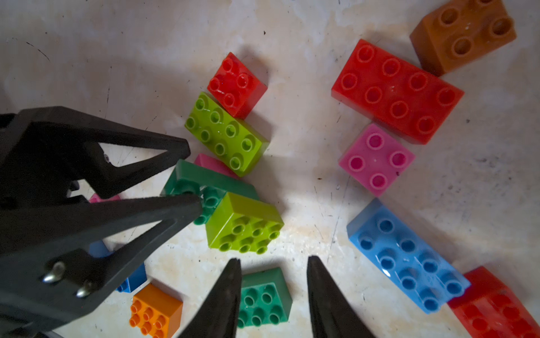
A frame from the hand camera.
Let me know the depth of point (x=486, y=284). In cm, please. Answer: Approximately 11.4 cm.
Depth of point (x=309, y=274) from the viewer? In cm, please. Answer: Close to 9.1 cm.
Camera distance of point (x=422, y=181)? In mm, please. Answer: Estimated at 129 mm.
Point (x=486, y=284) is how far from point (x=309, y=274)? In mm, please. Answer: They're about 115 mm apart.
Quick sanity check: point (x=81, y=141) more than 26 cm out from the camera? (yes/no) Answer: no
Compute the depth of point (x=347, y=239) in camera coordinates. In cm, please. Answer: Its depth is about 14.8 cm.
